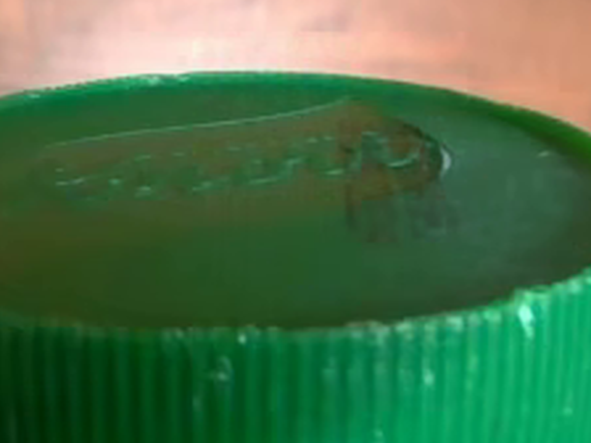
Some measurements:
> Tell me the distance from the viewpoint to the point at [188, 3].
The camera is separated from the point at [188, 3] by 43.0 cm.
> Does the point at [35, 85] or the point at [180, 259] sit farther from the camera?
Between the point at [35, 85] and the point at [180, 259], the greater distance from the camera belongs to the point at [35, 85].
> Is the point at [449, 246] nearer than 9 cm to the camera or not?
Yes.
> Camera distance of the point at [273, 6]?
The estimated depth of the point at [273, 6] from the camera is 44.6 cm.
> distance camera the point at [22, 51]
By my estimate, the point at [22, 51] is 40.1 cm from the camera.
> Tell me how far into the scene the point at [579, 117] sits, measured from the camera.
The point at [579, 117] lies at roughly 52.2 cm from the camera.
